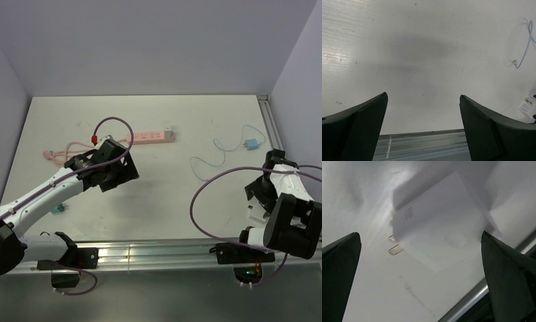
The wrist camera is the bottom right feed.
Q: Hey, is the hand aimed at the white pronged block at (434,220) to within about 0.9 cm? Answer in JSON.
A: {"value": false}
